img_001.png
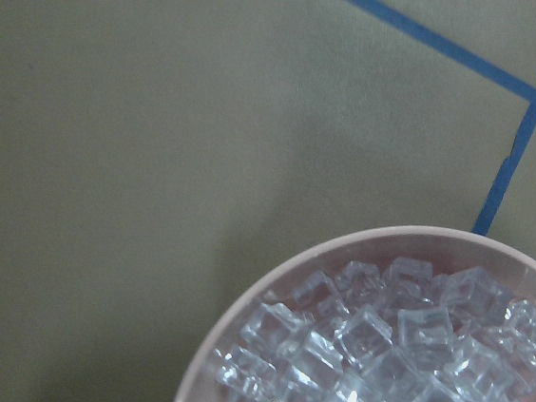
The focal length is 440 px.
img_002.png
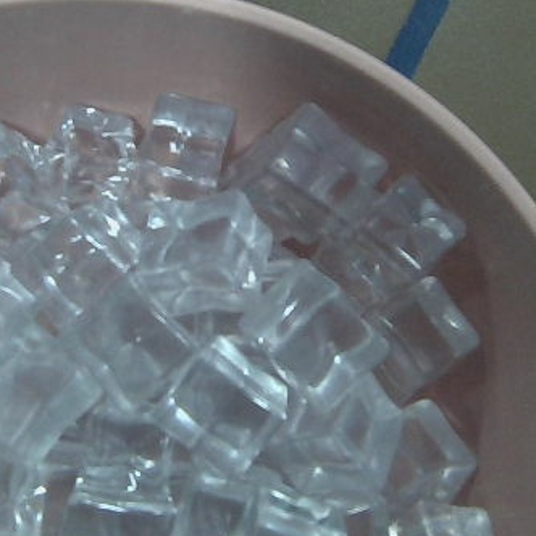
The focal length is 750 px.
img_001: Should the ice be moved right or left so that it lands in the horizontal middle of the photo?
left
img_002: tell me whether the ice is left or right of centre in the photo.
right
